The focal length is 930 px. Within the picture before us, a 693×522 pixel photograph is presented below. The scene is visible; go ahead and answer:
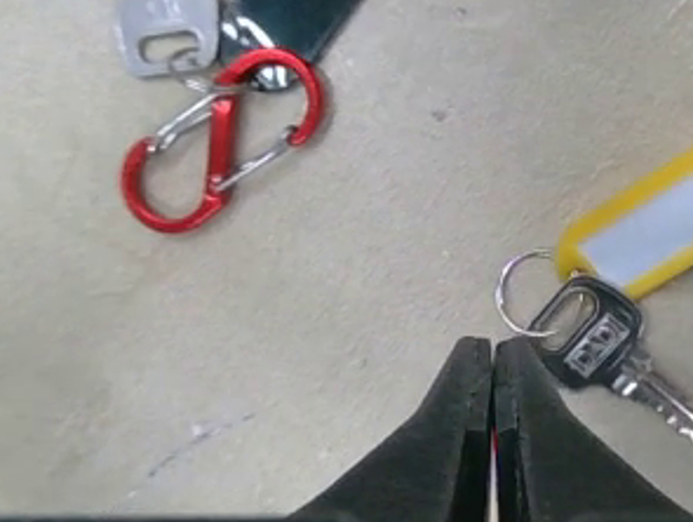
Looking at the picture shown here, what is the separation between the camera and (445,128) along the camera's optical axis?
0.657 ft

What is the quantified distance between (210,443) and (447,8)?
111 mm

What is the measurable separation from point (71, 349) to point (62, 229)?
0.090ft

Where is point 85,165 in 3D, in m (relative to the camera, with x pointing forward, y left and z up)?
(0.219, 0.057, 0.021)

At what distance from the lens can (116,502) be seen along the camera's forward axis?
22.5 centimetres

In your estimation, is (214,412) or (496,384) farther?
(214,412)

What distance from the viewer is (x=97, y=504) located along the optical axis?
8.91 inches

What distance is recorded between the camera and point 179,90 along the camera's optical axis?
8.36 inches

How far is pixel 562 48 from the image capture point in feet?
0.633

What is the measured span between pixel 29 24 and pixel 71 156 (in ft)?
0.100

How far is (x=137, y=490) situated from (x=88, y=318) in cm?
4.1

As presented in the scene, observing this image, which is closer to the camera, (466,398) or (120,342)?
(466,398)

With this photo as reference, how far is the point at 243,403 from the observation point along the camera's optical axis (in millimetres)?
216

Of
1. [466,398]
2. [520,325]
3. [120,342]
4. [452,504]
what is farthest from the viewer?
[120,342]

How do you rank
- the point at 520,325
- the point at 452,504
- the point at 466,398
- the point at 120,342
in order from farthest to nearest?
the point at 120,342 → the point at 520,325 → the point at 466,398 → the point at 452,504

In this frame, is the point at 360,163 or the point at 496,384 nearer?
the point at 496,384

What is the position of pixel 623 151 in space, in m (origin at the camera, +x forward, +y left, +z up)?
(0.192, -0.059, 0.024)

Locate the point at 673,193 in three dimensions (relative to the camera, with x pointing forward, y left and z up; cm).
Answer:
(18.4, -6.8, 1.4)

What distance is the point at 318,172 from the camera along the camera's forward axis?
207mm

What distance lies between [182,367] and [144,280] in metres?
0.021

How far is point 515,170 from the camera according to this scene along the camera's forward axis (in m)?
0.198

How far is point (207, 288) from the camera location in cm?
21.5

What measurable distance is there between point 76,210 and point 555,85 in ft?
0.364
